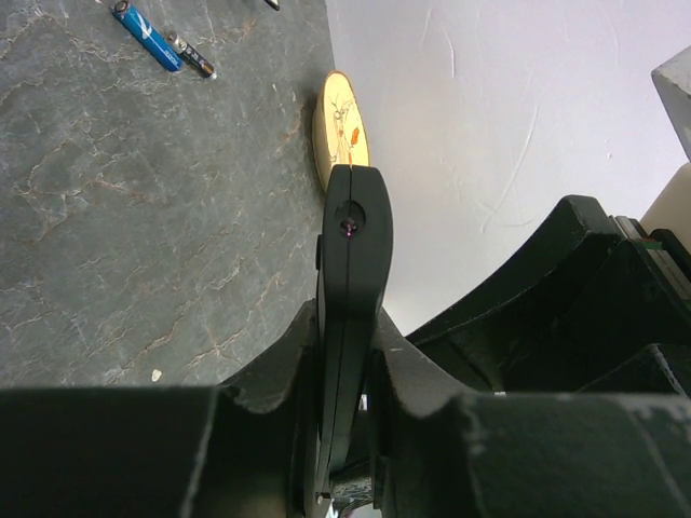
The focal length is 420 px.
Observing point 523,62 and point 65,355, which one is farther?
point 523,62

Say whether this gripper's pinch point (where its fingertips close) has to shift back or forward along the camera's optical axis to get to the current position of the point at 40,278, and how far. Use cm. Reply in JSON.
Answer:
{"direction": "forward", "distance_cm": 2.1}

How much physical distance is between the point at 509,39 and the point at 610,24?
126mm

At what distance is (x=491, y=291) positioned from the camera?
0.510 feet

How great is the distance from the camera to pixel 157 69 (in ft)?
0.807

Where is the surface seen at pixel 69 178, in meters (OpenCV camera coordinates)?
(-0.126, -0.036, 0.186)

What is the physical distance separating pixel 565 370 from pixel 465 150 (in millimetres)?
535

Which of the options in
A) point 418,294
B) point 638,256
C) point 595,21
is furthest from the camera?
point 418,294

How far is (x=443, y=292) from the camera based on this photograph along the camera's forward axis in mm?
707

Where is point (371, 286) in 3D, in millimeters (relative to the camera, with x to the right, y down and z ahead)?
(4, 5, 79)

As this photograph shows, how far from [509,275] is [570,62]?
55.9 cm

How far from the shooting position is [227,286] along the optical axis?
29.8 centimetres

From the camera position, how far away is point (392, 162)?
661 millimetres

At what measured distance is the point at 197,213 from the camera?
27.2 cm

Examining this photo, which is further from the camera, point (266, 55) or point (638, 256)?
point (266, 55)

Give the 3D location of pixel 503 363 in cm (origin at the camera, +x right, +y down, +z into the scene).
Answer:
(6.2, 4.2, 17.2)

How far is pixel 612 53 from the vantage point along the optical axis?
1.837 ft

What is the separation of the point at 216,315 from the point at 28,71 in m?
0.165

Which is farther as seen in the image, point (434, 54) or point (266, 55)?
point (434, 54)

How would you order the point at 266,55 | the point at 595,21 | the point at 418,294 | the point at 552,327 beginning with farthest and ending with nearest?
the point at 418,294 → the point at 595,21 → the point at 266,55 → the point at 552,327

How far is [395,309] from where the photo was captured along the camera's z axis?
0.732m

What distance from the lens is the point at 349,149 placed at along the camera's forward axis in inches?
23.58

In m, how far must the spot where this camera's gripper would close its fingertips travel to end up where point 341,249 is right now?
0.073

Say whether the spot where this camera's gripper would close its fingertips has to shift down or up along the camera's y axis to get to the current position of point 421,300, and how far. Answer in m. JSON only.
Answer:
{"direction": "down", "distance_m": 0.049}

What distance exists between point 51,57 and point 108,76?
0.030m

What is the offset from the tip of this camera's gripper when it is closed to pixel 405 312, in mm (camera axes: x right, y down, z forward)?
(94, 71, 582)

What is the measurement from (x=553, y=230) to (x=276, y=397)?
0.110 meters
